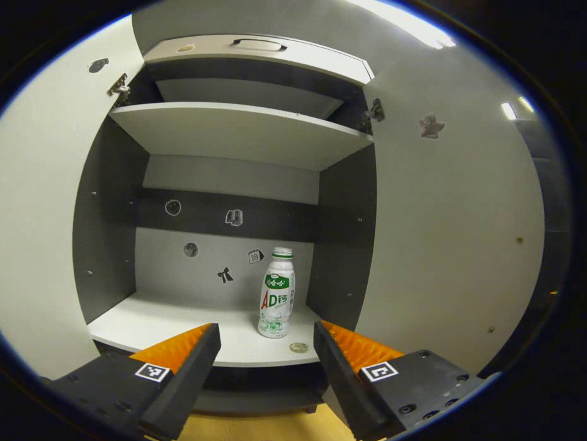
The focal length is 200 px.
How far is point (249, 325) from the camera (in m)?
0.400
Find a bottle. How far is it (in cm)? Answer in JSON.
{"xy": [277, 295], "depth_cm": 34.8}
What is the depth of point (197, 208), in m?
0.491
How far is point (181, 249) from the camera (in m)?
0.485
